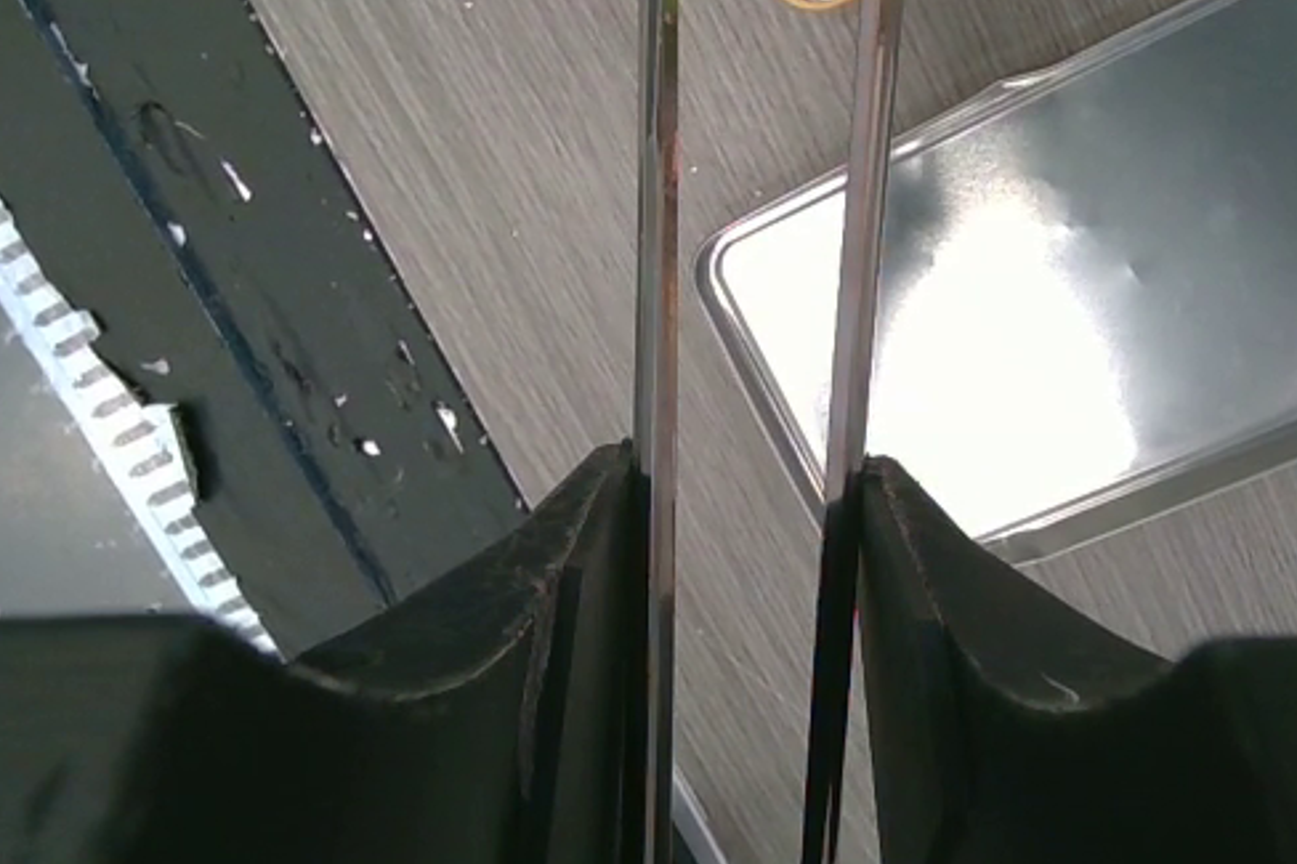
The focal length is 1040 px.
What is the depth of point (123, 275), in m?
0.32
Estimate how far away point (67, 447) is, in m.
0.34
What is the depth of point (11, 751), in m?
0.03
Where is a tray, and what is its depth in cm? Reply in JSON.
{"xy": [1202, 248], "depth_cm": 27.0}
